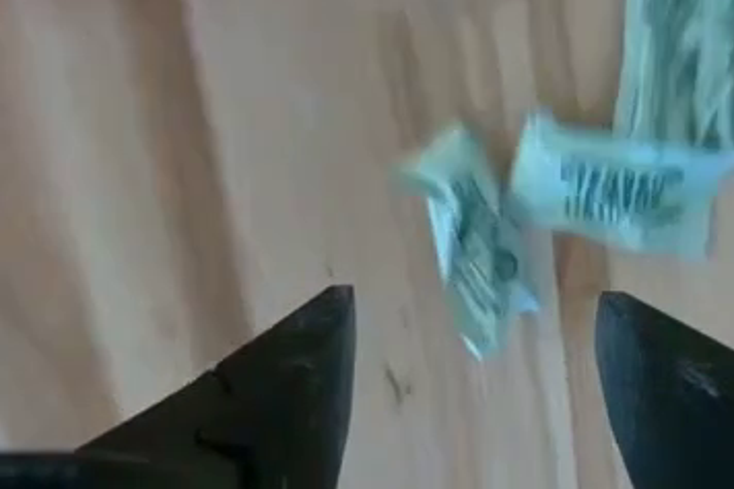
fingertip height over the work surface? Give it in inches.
To bring its tips level with the work surface, the hand must descend 3.1 inches.
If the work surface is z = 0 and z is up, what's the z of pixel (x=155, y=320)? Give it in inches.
Relative to the work surface, the height of pixel (x=155, y=320) is 0.0 inches.
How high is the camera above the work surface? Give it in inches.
The camera is 7.2 inches above the work surface.
